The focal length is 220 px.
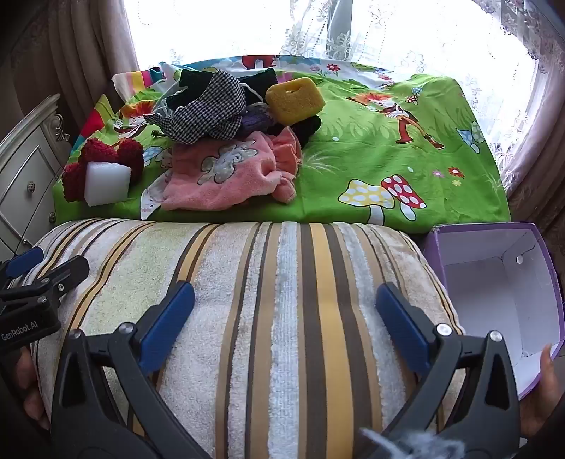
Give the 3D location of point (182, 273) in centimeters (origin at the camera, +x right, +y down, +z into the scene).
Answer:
(-6.4, 3.3, 12.1)

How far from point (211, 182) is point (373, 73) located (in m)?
0.66

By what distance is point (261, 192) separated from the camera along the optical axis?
182mm

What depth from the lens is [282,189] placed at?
0.21m

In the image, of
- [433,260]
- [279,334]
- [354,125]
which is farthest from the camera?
[354,125]

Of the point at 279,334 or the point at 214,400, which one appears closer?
the point at 214,400

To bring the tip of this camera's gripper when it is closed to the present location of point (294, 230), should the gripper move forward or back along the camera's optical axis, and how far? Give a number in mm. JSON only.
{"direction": "forward", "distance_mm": 22}

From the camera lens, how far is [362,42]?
1.643ft

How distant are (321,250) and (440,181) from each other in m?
0.25

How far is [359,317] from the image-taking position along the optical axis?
0.10 metres

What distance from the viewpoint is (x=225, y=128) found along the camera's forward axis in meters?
0.23

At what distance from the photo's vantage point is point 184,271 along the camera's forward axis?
0.12m

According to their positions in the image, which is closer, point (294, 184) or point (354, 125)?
point (294, 184)

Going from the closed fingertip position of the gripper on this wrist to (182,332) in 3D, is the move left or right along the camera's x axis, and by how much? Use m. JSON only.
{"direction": "left", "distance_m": 0.053}

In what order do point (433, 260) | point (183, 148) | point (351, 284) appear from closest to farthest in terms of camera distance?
point (351, 284) < point (433, 260) < point (183, 148)

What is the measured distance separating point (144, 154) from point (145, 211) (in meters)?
0.17

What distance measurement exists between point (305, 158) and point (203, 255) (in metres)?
0.19

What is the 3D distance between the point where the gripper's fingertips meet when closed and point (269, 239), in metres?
0.03

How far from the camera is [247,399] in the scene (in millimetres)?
64

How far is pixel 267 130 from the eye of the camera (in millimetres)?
265

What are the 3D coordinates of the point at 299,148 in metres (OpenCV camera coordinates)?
(0.017, -0.088, 0.256)

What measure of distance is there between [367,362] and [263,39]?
0.79m

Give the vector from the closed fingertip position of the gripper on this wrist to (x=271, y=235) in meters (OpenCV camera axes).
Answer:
(-0.011, -0.026, 0.016)

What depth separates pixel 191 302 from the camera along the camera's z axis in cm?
10.2

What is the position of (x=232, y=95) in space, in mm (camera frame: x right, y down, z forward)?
(-63, -146, 220)

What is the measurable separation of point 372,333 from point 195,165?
0.24 m

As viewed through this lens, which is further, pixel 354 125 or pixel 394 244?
pixel 354 125
